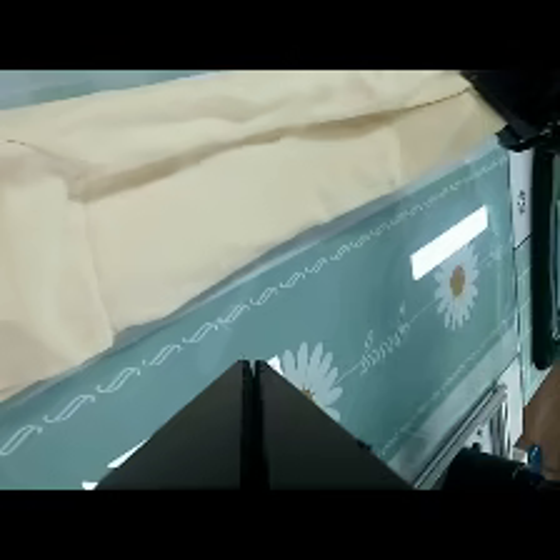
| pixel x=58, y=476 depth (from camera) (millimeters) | 346 |
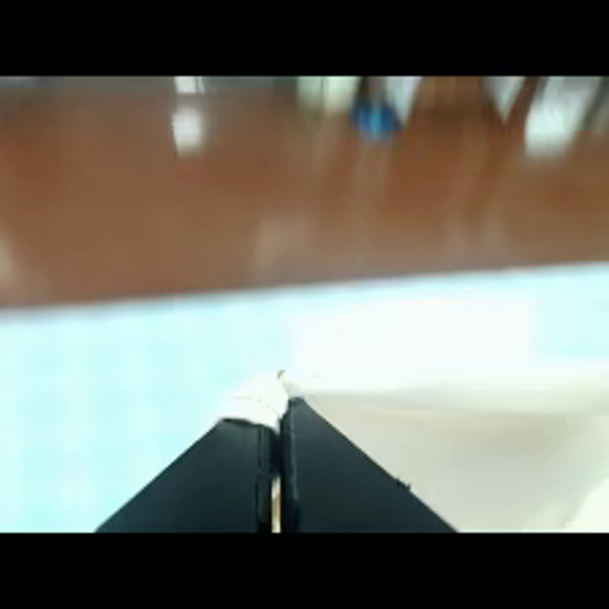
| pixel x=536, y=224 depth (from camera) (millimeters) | 1111 |
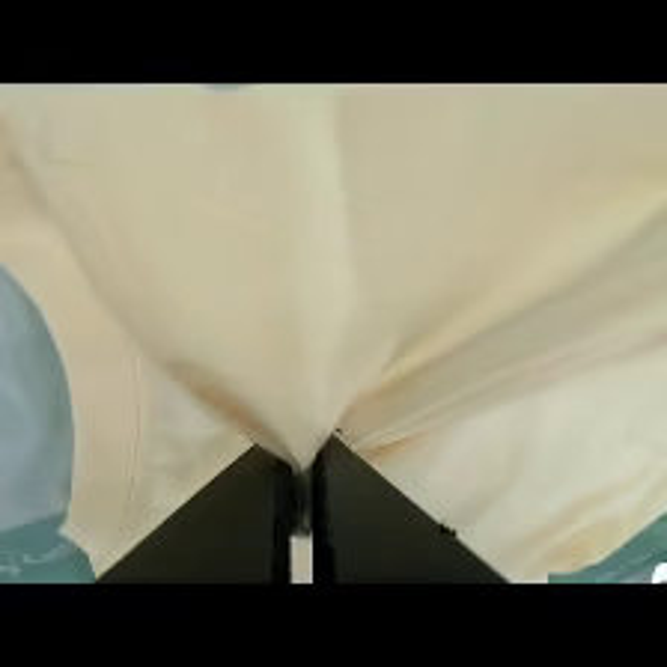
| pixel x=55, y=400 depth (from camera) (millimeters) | 251 |
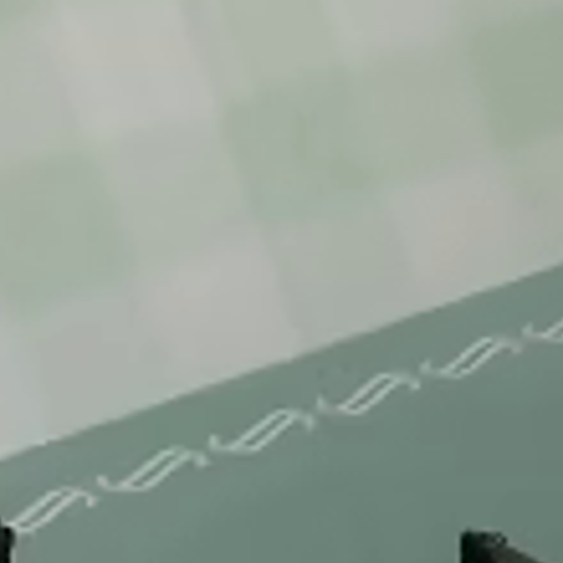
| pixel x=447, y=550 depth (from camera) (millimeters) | 374 |
